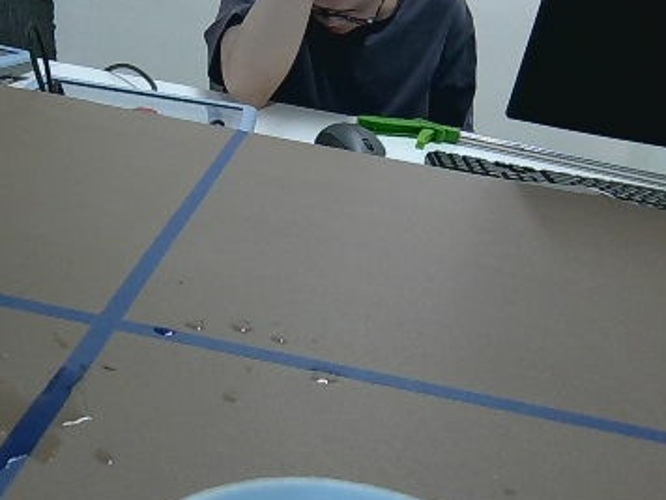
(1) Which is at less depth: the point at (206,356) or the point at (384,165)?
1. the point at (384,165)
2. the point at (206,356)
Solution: 2.
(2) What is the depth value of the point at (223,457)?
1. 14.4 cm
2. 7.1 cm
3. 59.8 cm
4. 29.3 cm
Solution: 4.
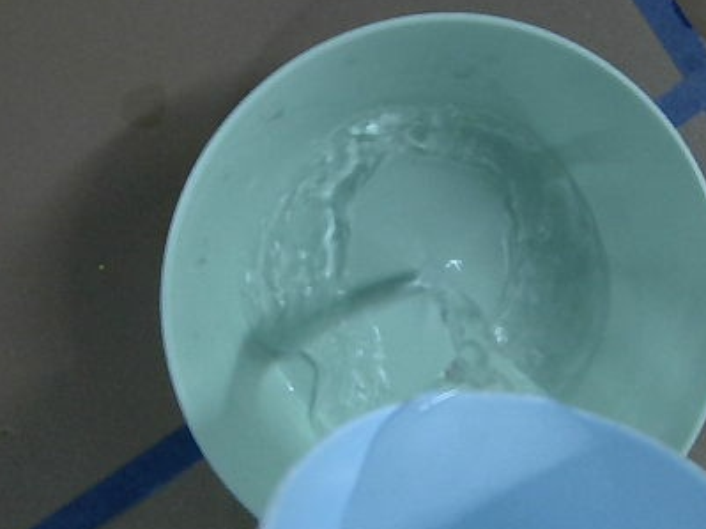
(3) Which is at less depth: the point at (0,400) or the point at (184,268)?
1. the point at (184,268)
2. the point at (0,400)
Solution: 1.
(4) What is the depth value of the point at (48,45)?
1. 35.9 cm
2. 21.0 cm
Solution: 2.
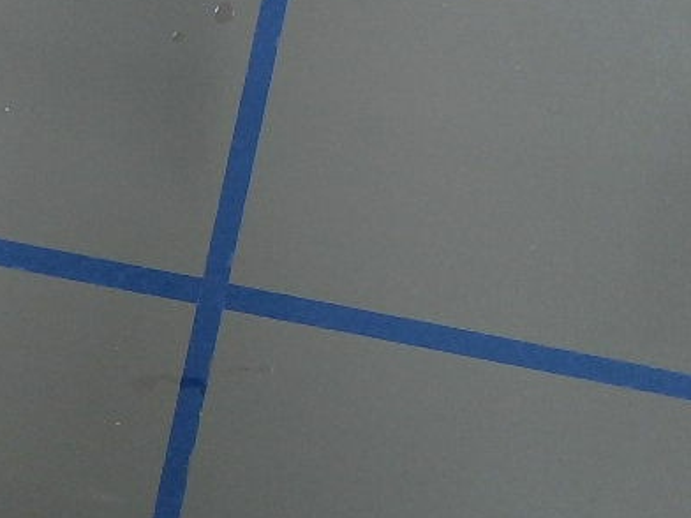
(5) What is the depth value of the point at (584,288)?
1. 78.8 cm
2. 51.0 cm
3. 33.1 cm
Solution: 3.
